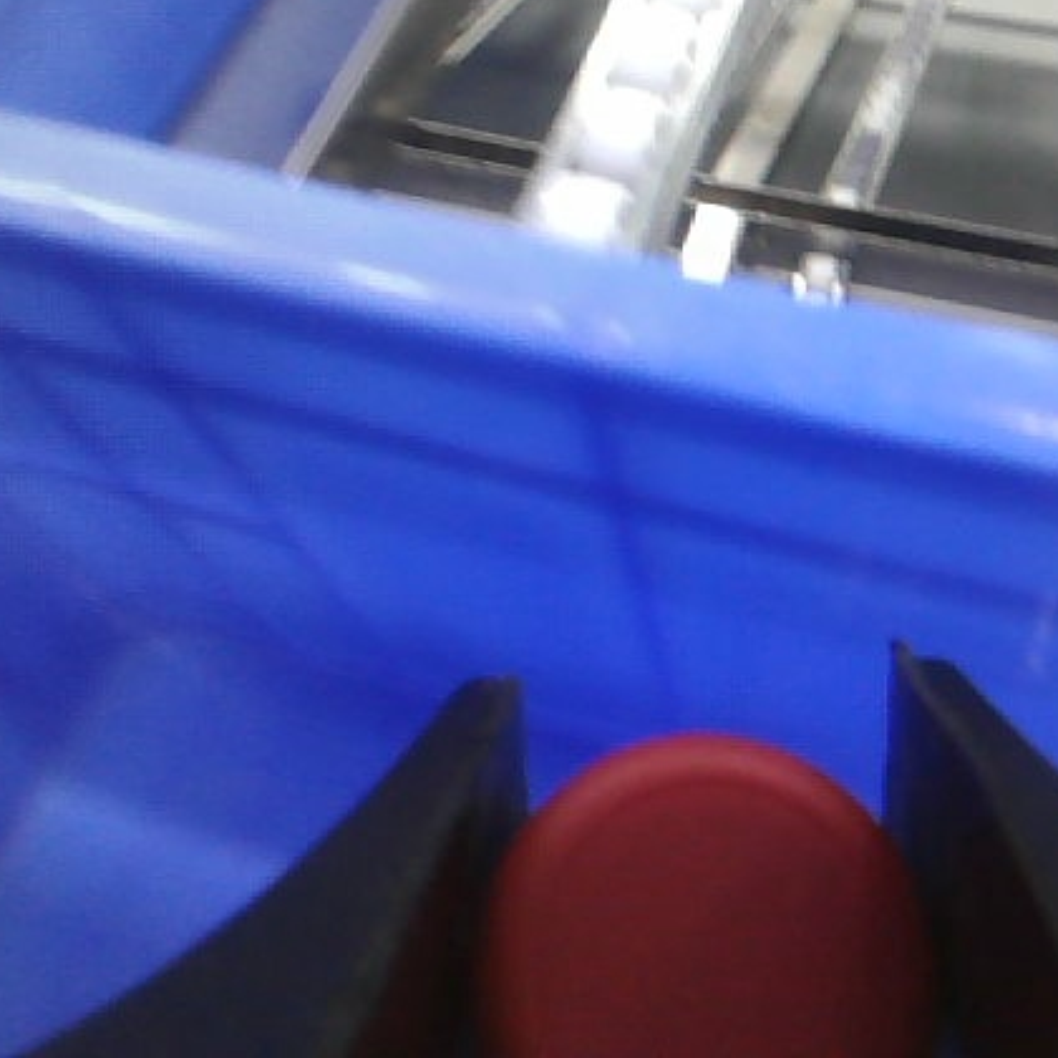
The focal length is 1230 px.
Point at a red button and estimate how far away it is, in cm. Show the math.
Pixel: (704, 905)
Edge pixels: (497, 896), (913, 896)
Apparent size = 913 − 497 = 416 px
Actual size ≈ 3.2 cm
Distance from the camera = focal length × actual size ÷ apparent size = 1230 × 3.2 ÷ 416 = 9.5 cm
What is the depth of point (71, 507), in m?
0.239
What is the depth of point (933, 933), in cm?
9.9
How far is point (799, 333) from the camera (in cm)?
12.7
